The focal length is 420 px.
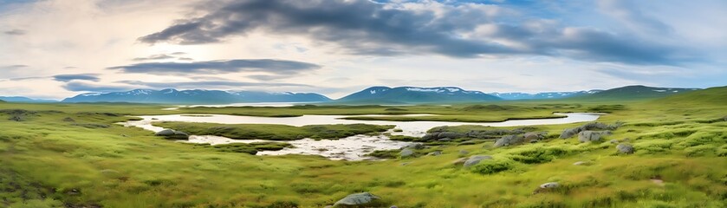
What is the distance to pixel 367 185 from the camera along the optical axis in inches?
1565

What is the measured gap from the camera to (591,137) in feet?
159

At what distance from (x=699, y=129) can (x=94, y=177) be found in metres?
61.1

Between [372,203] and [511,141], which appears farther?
[511,141]

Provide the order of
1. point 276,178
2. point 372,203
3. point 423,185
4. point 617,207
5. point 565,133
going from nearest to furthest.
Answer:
1. point 617,207
2. point 372,203
3. point 423,185
4. point 276,178
5. point 565,133

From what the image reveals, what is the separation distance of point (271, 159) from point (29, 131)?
40492 mm

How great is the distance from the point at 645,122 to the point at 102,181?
7764 centimetres

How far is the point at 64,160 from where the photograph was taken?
44.7 m

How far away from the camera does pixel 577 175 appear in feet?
105

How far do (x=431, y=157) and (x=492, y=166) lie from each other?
61.0 ft

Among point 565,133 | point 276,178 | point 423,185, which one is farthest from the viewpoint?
point 565,133

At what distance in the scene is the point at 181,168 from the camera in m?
47.4

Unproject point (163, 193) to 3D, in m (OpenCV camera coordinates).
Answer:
(-17.19, 7.70, 36.41)

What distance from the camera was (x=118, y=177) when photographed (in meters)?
40.4

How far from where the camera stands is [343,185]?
40500mm

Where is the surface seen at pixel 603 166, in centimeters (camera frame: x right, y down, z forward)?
(1895, 496, 3347)

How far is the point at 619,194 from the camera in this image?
2650 cm

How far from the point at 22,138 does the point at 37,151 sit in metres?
10.4

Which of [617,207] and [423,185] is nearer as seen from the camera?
[617,207]

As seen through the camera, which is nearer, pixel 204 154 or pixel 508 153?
pixel 508 153

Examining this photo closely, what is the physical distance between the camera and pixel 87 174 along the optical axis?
3947 centimetres

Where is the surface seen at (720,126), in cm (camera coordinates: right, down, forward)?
(4221, 261, 5012)

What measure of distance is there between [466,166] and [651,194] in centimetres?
1818
